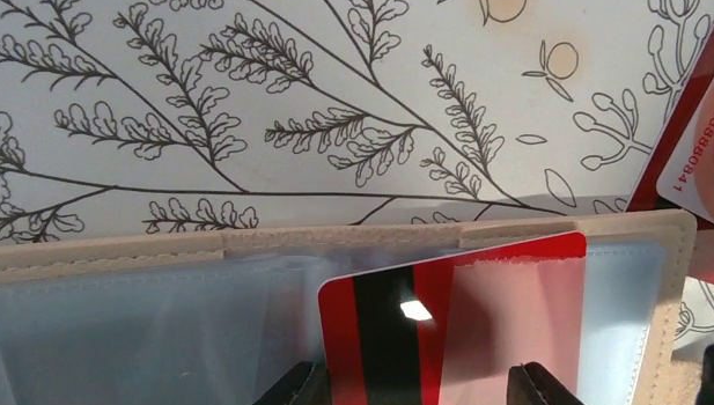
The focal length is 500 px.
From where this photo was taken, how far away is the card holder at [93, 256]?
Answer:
The depth is 88 mm.
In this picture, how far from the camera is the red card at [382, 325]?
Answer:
Close to 94 mm.
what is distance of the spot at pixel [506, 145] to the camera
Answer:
The spot at pixel [506, 145] sits about 96 mm away.
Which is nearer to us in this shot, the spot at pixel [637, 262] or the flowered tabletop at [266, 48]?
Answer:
The flowered tabletop at [266, 48] is closest.
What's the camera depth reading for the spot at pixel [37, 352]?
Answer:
89 mm, roughly.
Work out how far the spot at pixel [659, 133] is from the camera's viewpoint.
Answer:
About 101 mm.
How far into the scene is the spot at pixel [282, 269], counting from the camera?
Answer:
93 mm or so.
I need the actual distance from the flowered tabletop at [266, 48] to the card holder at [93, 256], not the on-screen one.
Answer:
I get 45 mm.
